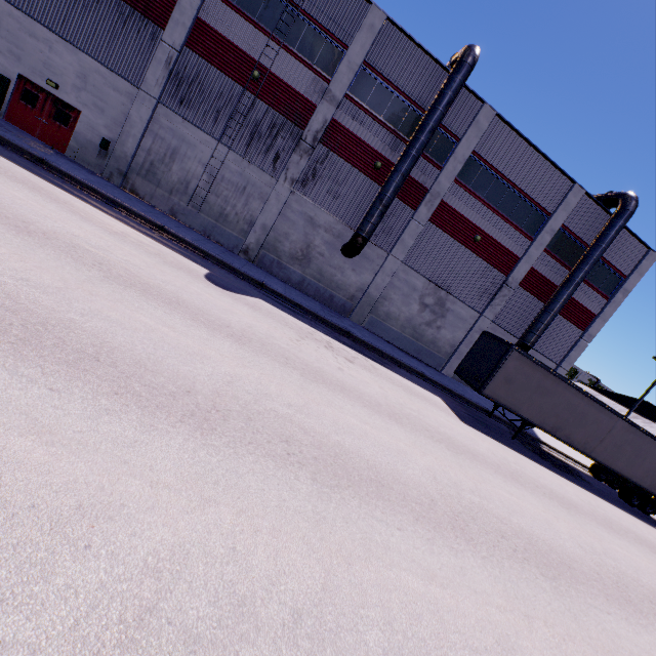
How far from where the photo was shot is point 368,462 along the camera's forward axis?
631 centimetres

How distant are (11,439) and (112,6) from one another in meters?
22.3

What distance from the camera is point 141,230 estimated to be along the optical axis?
13047mm

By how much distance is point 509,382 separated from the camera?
52.2ft

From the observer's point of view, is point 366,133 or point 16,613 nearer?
point 16,613

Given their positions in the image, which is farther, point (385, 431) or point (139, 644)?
point (385, 431)

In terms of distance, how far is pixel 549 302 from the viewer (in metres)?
21.7

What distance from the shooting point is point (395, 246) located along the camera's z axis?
20.7 metres

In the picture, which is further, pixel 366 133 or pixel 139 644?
pixel 366 133

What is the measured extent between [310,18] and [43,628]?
23.4 m

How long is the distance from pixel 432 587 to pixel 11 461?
4865 millimetres

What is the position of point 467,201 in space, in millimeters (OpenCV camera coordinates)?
(8811, -7972, 20656)

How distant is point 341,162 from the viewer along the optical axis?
752 inches

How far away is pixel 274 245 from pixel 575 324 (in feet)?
73.5

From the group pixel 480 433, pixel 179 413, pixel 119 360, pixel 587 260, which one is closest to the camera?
pixel 179 413

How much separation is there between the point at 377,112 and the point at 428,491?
19782mm

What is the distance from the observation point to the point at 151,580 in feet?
8.59

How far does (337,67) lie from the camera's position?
17.8m

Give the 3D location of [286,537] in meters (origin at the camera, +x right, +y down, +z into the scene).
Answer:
(-0.47, 2.37, 3.71)

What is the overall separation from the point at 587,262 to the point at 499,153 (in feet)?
29.3

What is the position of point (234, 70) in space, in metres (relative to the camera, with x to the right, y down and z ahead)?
(-4.92, -13.53, 17.22)

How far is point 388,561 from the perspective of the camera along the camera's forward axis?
4266 millimetres

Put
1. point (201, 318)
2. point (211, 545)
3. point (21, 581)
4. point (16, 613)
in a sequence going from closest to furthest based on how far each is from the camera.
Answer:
1. point (16, 613)
2. point (21, 581)
3. point (211, 545)
4. point (201, 318)
